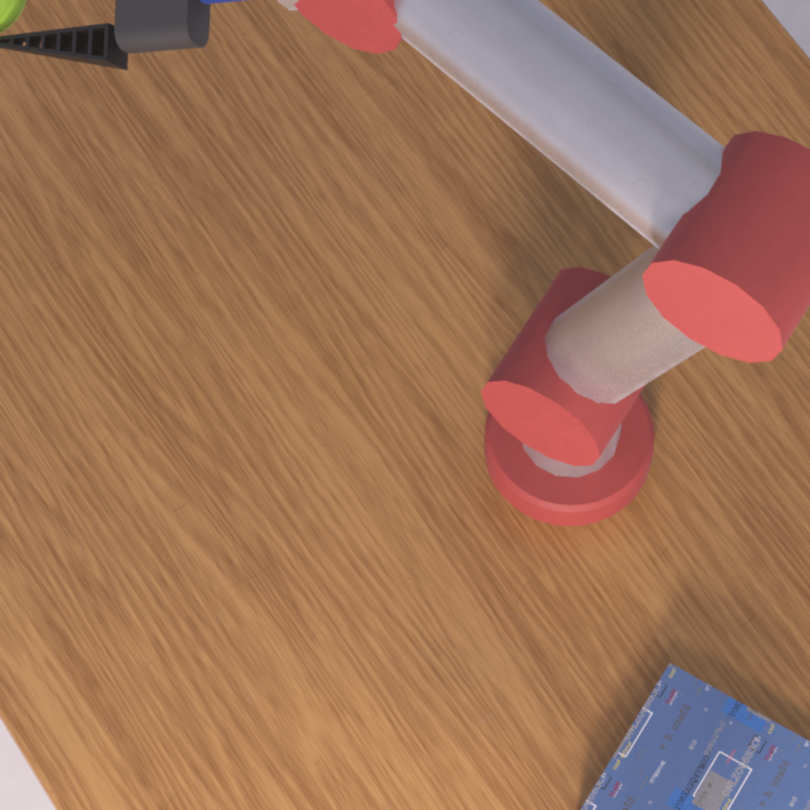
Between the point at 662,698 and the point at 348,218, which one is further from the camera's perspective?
the point at 348,218

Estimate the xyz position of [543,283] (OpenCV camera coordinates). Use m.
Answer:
(0.110, -0.097, 2.297)

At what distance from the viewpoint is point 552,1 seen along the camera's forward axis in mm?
2410

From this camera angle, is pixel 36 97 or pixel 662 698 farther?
pixel 36 97

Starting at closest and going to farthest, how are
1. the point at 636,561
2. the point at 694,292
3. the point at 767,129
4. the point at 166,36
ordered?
the point at 694,292 → the point at 166,36 → the point at 636,561 → the point at 767,129

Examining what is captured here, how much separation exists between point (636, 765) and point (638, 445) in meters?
0.250

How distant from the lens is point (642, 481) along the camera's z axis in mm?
2204

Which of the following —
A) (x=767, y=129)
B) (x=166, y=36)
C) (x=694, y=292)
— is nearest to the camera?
(x=694, y=292)

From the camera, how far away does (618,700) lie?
2.148 m

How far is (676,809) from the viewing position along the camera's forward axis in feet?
6.848

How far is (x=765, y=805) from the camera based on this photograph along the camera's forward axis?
2.088 meters

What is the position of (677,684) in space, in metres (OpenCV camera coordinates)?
(0.200, 0.206, 2.128)

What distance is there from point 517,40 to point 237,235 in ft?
1.631

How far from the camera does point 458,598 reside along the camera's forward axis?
2183mm

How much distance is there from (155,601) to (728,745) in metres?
0.442

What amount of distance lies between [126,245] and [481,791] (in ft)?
1.748

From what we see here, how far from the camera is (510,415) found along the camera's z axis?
2098mm

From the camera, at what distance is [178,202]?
7.646 feet

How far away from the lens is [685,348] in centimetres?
190.8

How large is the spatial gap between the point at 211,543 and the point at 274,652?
0.101m

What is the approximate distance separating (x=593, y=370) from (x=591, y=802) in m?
0.323

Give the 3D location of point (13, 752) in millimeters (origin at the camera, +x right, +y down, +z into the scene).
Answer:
(-391, 347, 2891)
